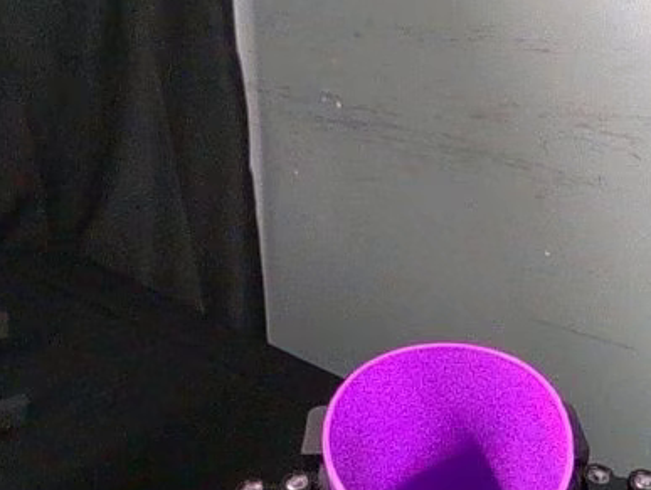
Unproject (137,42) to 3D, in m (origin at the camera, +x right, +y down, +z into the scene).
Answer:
(-0.252, -0.273, 0.901)

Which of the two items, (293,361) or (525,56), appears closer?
(293,361)

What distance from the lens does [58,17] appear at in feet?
2.764

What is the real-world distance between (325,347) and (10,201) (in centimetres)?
49.2

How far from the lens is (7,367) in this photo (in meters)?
0.658

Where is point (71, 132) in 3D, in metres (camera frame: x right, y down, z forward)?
(-0.333, -0.150, 0.901)

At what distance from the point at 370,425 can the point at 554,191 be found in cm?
62.1

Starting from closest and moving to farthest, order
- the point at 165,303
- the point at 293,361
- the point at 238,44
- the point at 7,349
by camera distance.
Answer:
the point at 293,361 → the point at 7,349 → the point at 165,303 → the point at 238,44

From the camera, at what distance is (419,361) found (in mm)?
163

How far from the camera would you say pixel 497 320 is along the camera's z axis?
2.735ft

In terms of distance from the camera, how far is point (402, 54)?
2.641ft

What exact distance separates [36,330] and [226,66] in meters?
0.438

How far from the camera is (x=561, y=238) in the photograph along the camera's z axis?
0.738 metres

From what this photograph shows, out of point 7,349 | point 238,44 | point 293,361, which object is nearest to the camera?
point 293,361

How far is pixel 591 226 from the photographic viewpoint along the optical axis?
70.9 cm

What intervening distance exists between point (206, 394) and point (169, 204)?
0.454 meters

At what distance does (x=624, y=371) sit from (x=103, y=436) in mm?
546

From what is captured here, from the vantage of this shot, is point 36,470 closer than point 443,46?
Yes

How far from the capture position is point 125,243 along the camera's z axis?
99.2 centimetres

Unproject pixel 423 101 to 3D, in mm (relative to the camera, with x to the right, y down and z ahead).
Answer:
(122, -178, 806)

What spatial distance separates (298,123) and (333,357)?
36.9cm

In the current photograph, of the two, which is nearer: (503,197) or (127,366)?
(127,366)

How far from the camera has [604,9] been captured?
2.056ft
